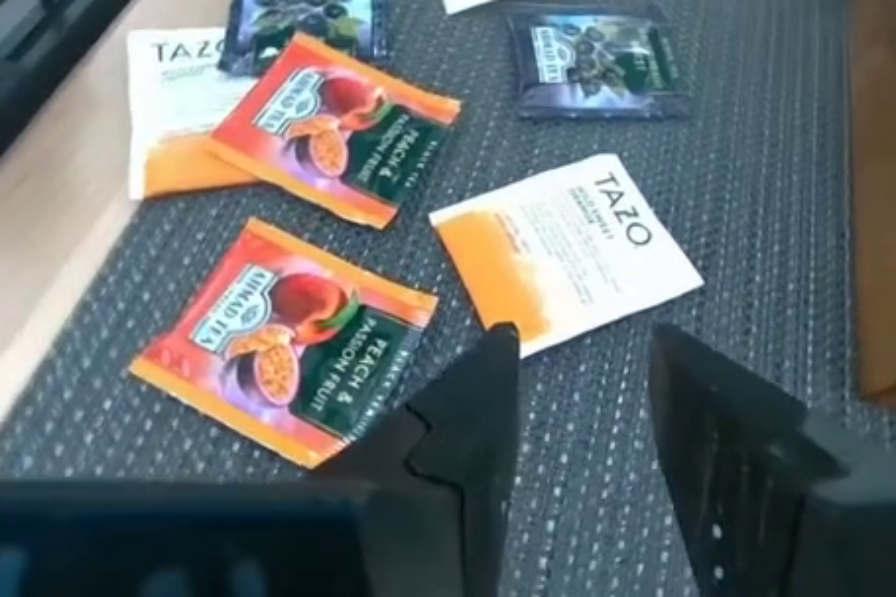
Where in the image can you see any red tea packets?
(280,337)
